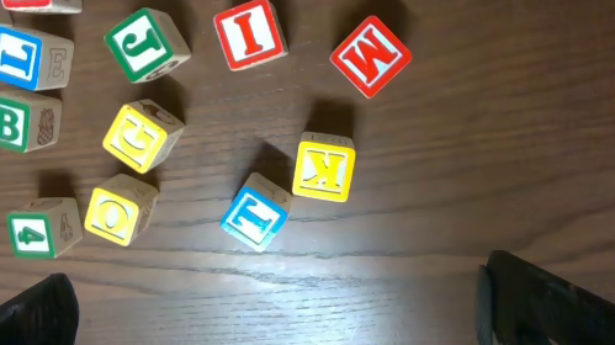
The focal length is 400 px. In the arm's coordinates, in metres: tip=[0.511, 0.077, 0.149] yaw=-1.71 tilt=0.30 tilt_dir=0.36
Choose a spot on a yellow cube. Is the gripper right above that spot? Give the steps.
Yellow cube: pixel (327, 153)
Where the gripper would land: (301, 177)
Offset right in the image ≈ 0.014 m
Offset up in the image ≈ 0.014 m
Image right, in the arm's axes = (cos(yaw), sin(yaw)) = (cos(-1.71), sin(-1.71)) = (-0.139, -0.990)
Image up, in the arm's axes = (-sin(yaw), cos(yaw)) = (0.990, -0.139)
Move = offset right × image right + offset up × image up = 0.014 × (-0.139, -0.990) + 0.014 × (0.990, -0.139) = (0.012, -0.016) m
New position = tip + move = (0.511, 0.077) + (0.012, -0.016) = (0.523, 0.061) m
Distance to move = √(0.012² + (-0.016)²) = 0.02000 m
Lined up (within 0.02 m)? 0.02000 ≥ 0.02, so no
